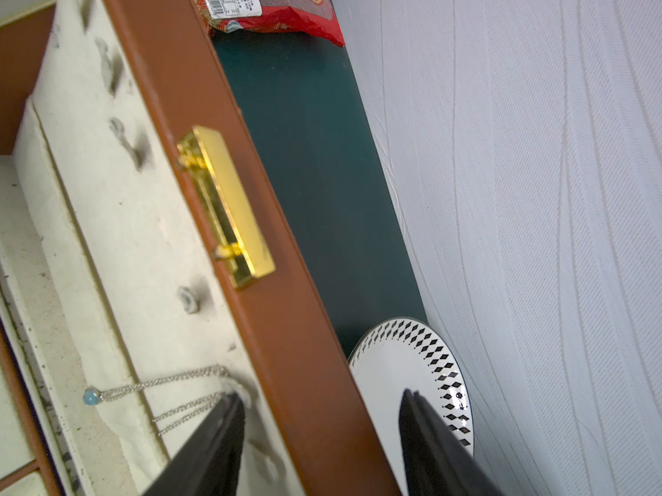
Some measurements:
Question: What vertical offset, in the gripper frame, lies between the jewelry box located at (181,76) and the gripper's approach axis (centimeters)?
Answer: Up by 8.9 centimetres.

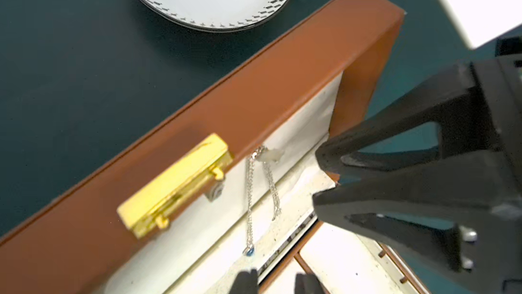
Question: What vertical offset, in the gripper frame, lies between the clasp and the gripper's approach axis (centimeters)?
Answer: Up by 2.9 centimetres.

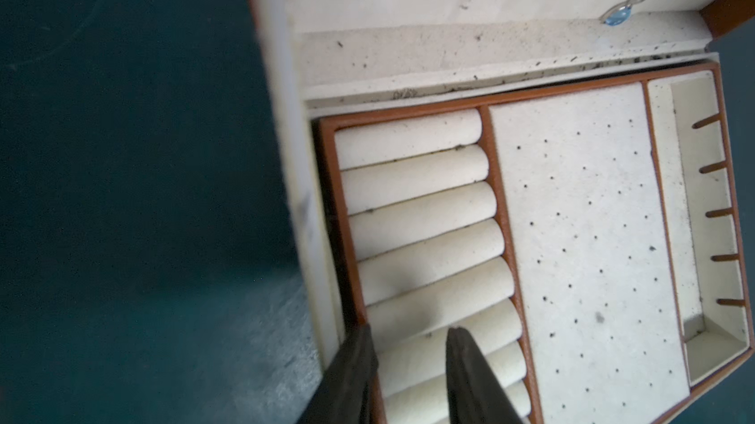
Question: What vertical offset, in the gripper frame, lies between the small blue pendant located at (616,16) and the gripper's approach axis (centimeters)?
Answer: Up by 8.6 centimetres.

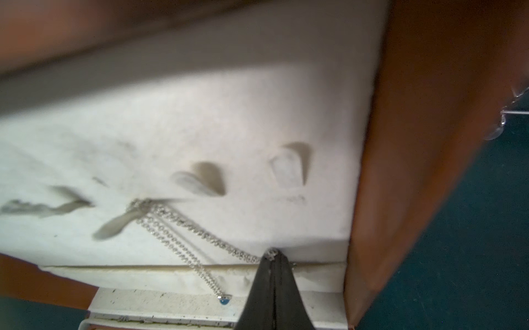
Question: What vertical offset, in the gripper frame, lies between the small blue pendant located at (224,299) and the gripper's approach axis (centimeters)?
Answer: Down by 6.0 centimetres.

